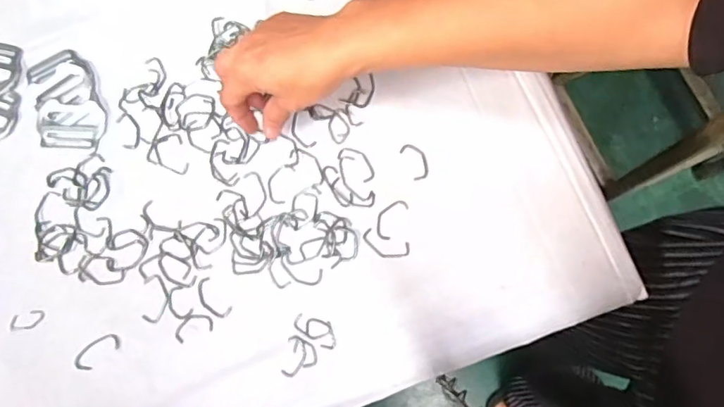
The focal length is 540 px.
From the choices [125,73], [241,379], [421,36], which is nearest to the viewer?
[421,36]

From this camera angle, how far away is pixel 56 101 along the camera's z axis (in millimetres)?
467

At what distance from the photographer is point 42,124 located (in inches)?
18.15

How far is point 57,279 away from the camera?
0.443m

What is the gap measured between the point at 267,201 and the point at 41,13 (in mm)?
277

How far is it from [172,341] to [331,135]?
0.693 ft

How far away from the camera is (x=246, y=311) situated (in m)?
0.436

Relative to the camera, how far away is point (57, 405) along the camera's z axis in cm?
42.0

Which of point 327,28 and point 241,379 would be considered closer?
point 327,28

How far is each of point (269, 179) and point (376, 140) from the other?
9.6 centimetres

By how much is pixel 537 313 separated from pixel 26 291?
0.415m

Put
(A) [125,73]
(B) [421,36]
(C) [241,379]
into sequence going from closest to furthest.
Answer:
(B) [421,36] → (C) [241,379] → (A) [125,73]

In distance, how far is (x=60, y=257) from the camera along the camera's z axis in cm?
44.6

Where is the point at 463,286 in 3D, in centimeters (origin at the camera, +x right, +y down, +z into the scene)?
(8.1, 6.7, 43.4)

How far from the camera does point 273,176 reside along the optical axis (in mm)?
453

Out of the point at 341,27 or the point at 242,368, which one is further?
the point at 242,368

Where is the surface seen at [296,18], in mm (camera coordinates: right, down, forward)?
(-48, -135, 393)

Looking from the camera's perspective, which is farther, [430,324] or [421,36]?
[430,324]

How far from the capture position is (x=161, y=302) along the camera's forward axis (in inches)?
17.20

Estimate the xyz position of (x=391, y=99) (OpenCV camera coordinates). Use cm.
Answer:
(2.5, -9.0, 46.6)

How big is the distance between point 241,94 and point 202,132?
0.268 feet

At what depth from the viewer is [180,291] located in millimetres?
439

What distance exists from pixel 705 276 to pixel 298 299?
31.5 centimetres
